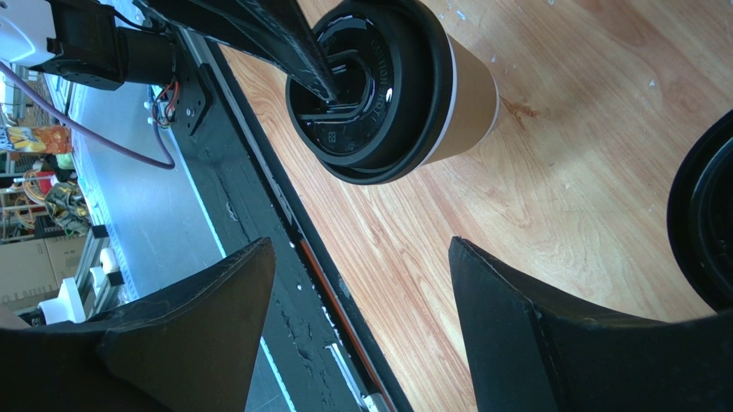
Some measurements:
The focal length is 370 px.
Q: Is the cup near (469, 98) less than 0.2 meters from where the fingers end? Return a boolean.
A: True
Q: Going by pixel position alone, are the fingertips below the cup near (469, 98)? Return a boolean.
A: True
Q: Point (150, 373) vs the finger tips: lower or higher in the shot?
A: Lower
